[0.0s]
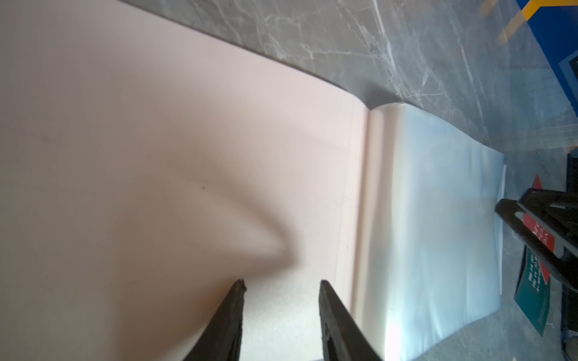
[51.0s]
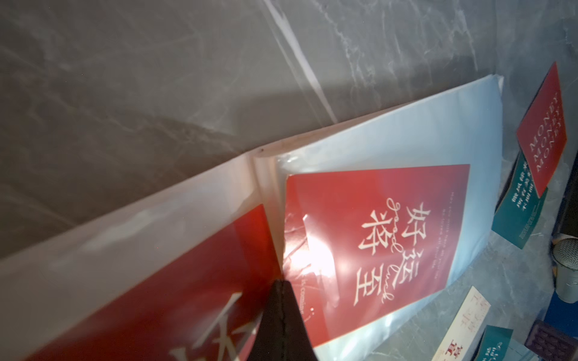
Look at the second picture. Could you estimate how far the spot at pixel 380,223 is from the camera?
around 0.117 m
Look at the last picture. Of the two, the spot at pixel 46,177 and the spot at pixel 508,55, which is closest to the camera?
the spot at pixel 46,177
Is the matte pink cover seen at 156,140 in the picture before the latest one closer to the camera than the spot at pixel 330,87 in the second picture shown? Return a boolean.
true
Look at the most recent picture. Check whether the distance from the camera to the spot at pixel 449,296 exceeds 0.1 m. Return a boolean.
true
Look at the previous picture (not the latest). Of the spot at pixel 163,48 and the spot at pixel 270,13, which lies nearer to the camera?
the spot at pixel 163,48
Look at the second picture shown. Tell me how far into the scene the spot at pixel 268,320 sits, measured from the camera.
around 0.070 m
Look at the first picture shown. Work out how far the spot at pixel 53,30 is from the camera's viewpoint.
around 0.068 m
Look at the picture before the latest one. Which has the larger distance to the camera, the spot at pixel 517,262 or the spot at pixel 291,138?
the spot at pixel 517,262
